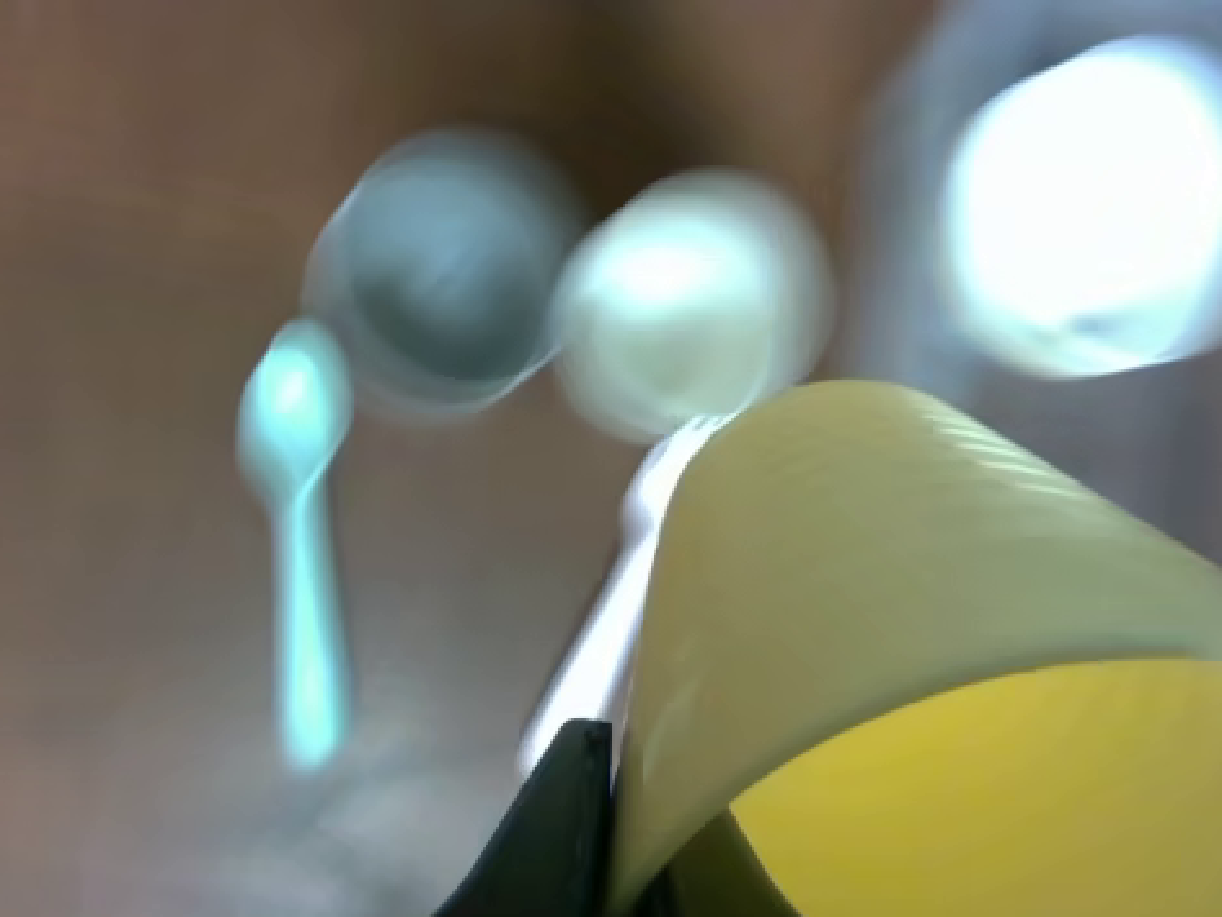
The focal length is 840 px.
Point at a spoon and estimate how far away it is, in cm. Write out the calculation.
Position in the image: (295, 401)
Opposite edges: (294, 321), (294, 765)
Apparent size = 765 − 321 = 444 px
Actual size ≈ 17.2 cm
Depth = focal length × actual size / apparent size = 840 × 17.2 / 444 = 32.5 cm
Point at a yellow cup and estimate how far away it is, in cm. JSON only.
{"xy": [1011, 732], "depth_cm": 12.6}
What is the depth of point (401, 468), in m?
0.331
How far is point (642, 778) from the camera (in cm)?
7.5
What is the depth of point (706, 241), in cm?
28.3
